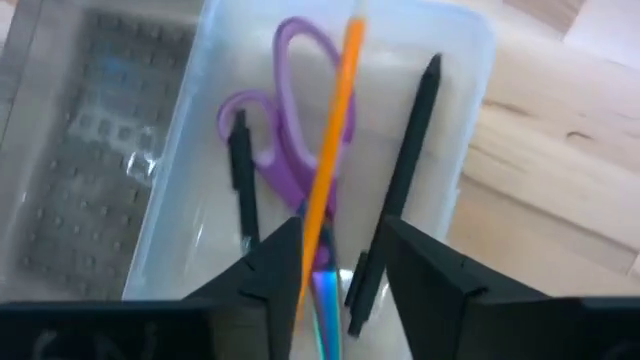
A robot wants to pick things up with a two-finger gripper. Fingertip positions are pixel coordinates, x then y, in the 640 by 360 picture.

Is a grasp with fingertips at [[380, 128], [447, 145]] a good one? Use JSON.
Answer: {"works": true}

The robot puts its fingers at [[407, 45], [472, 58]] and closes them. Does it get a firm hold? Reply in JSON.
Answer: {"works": false, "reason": "slips"}

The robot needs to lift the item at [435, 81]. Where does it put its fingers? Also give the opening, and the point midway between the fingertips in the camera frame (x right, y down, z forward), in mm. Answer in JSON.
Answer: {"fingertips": [[383, 125], [447, 142]], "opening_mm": 33, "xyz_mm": [49, -24, 168]}

